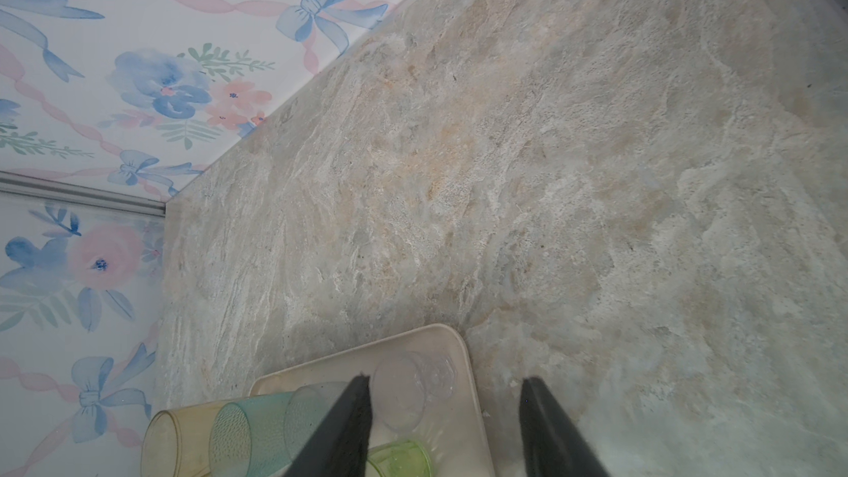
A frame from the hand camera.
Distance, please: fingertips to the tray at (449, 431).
~32.0 cm.
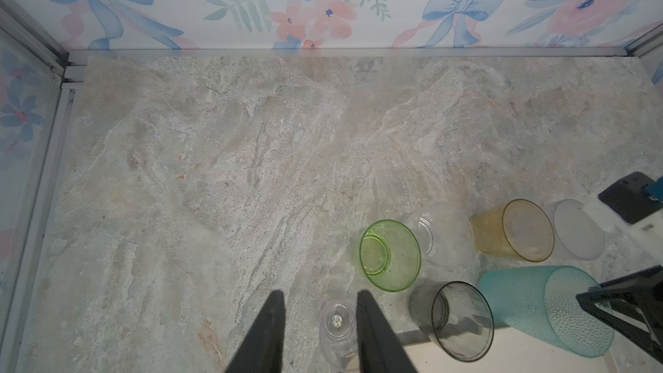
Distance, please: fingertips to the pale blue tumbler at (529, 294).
~31.2 cm.
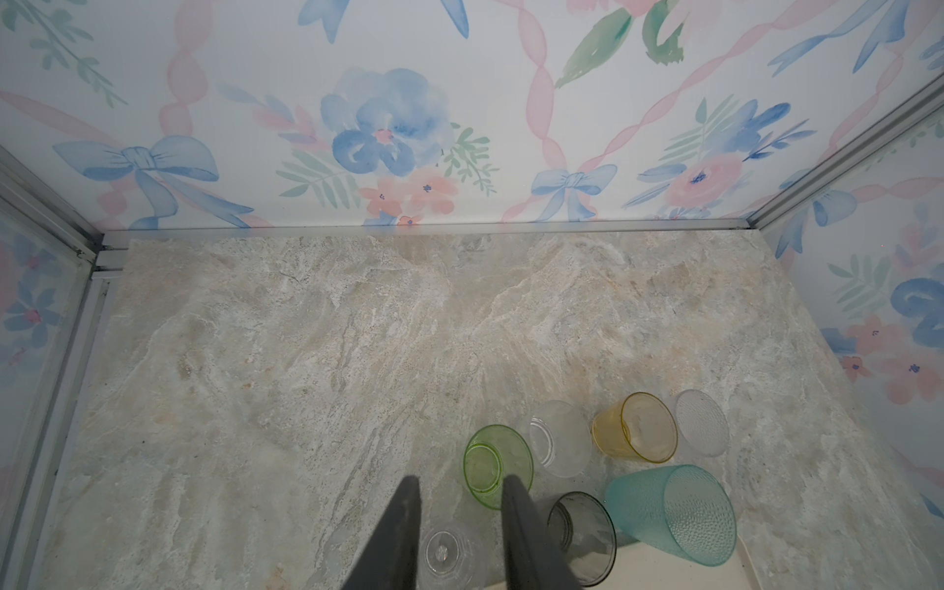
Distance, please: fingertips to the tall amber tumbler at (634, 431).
~35.3 cm.
